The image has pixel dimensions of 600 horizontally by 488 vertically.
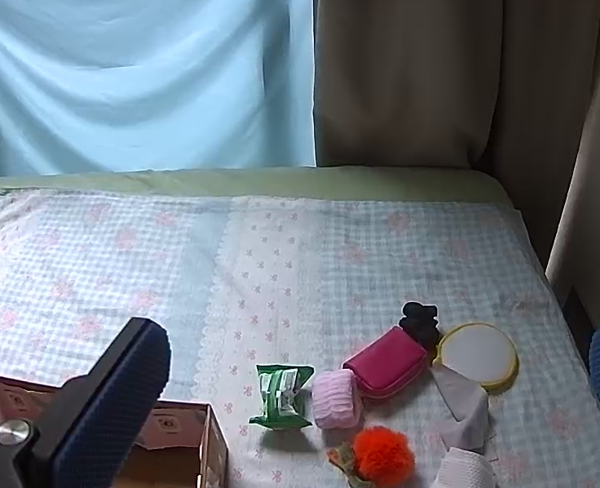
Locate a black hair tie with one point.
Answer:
[421,319]

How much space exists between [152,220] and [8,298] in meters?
0.325

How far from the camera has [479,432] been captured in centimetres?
55.3

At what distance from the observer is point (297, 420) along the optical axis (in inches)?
22.88

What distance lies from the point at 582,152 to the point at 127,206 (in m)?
0.940

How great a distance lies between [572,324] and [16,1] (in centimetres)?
156.8

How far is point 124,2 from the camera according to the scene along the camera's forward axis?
1.058 m

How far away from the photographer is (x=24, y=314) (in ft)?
2.535

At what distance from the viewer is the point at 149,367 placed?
10.8cm

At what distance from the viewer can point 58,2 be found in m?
1.057

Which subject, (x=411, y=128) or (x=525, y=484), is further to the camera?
(x=411, y=128)

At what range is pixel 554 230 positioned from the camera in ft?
3.402

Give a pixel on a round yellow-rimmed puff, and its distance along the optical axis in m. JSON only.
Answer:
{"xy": [479, 352], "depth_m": 0.641}

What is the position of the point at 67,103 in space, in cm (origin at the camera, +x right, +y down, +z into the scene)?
(-65.1, -36.0, 123.2)

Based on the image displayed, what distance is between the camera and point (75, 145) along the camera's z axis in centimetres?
131.7

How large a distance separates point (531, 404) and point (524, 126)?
1.947ft

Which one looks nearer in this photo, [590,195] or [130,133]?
[590,195]

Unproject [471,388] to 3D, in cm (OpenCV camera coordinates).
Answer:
(21.1, 18.7, 59.2)

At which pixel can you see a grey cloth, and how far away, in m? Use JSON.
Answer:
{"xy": [463, 409], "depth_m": 0.582}

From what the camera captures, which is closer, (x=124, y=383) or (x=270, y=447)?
(x=124, y=383)
